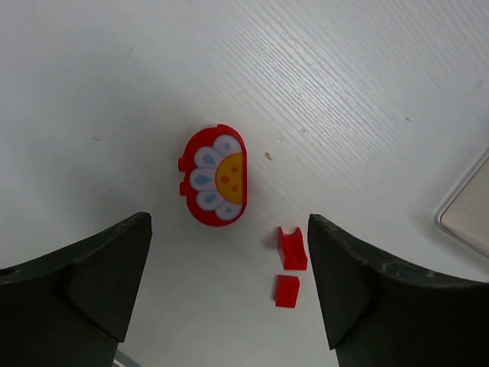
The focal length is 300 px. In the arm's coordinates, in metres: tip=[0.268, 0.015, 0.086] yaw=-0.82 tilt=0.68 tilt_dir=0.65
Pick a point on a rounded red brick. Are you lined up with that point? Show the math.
Rounded red brick: at (215, 175)
Where the gripper would land if it went straight down: (225, 199)
Error right in the image ≈ -0.006 m
Error up in the image ≈ 0.015 m
Image right, in the arm's axes = (cos(yaw), sin(yaw)) = (cos(-0.82), sin(-0.82)) = (0.682, -0.731)
Image up, in the arm's axes = (-sin(yaw), cos(yaw)) = (0.731, 0.682)
Move = error right * image right + error up * image up = -0.006 * (0.682, -0.731) + 0.015 * (0.731, 0.682) = (0.007, 0.015) m
Target = tip + move = (0.268, 0.015) + (0.007, 0.015) = (0.275, 0.030) m
Distance to move = sqrt(0.007^2 + 0.015^2) = 0.017 m
Lined up (within 0.02 m)? 0.017 < 0.02, so yes
